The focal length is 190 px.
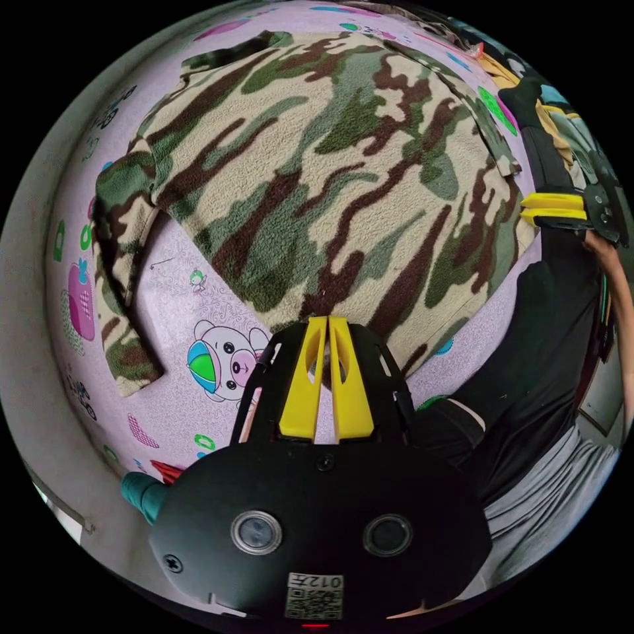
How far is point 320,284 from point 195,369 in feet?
0.780

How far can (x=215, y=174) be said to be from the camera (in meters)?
0.167

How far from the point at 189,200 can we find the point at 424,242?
32.2cm

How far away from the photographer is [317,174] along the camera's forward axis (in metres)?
0.187

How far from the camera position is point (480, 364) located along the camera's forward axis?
31.0 cm

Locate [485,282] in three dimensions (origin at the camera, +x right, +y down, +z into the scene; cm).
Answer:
(29.6, -7.2, 25.1)

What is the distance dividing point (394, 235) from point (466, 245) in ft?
0.462

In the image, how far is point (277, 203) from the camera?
0.191 meters

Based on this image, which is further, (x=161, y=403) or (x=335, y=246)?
(x=161, y=403)

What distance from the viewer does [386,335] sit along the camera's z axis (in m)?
0.256

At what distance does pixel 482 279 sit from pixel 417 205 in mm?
179

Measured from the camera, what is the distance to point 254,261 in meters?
0.208

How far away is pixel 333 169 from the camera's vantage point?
186 millimetres

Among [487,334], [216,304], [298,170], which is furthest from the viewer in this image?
[487,334]

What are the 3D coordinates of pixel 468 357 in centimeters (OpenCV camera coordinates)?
(29.8, 7.0, 30.1)

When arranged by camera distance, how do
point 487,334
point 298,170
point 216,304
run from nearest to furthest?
point 298,170 < point 216,304 < point 487,334

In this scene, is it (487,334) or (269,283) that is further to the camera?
(487,334)

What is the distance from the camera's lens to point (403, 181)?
0.650 feet

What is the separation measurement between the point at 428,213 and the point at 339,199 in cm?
13.5

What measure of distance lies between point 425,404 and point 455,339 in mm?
140

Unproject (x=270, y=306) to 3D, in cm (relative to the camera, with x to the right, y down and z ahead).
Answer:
(-6.0, -1.9, 21.7)

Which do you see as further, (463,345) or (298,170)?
(463,345)

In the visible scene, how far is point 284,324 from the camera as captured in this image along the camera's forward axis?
0.224m
